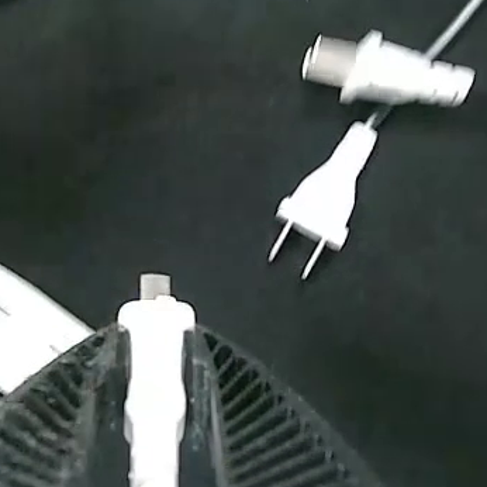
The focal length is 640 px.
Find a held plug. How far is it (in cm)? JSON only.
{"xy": [154, 421], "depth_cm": 11.9}
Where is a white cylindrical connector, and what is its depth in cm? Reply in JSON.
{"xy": [389, 69], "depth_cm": 20.5}
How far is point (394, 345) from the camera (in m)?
0.221
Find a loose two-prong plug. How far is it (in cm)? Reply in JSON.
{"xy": [318, 203], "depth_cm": 21.0}
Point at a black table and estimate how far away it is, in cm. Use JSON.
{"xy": [480, 394], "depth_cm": 22.1}
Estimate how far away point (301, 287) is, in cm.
22.1
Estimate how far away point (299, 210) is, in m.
0.210
